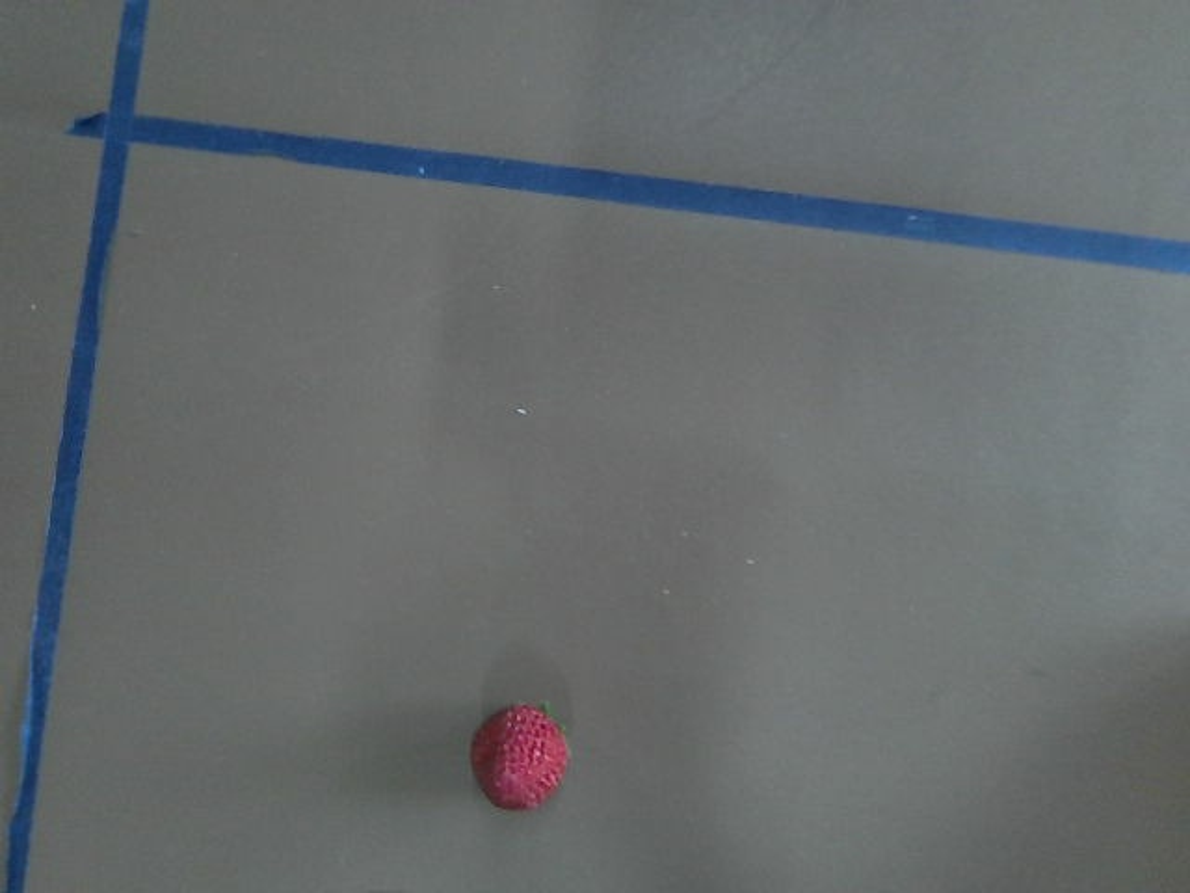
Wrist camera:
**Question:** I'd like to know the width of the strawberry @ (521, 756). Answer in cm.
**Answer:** 3

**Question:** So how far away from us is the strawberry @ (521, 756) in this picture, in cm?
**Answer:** 27

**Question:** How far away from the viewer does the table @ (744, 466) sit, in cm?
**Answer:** 29

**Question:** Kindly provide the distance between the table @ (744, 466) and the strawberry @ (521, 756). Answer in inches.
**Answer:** 5

